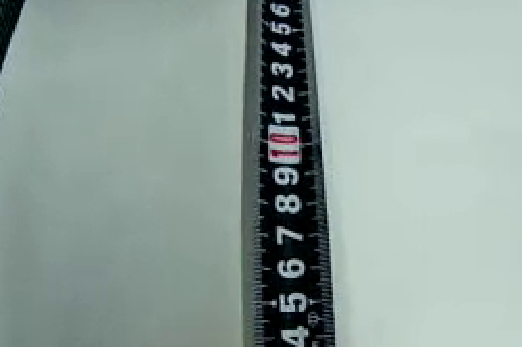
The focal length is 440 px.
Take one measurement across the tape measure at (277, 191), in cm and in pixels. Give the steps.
Real size ≈ 2.3 cm
Endpoints: (250, 193), (323, 188)
Size in the image = √((323 − 250)² + (193 − 188)²) = 73 px
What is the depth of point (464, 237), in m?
0.141
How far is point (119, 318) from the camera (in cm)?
13.8
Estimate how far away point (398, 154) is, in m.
0.152
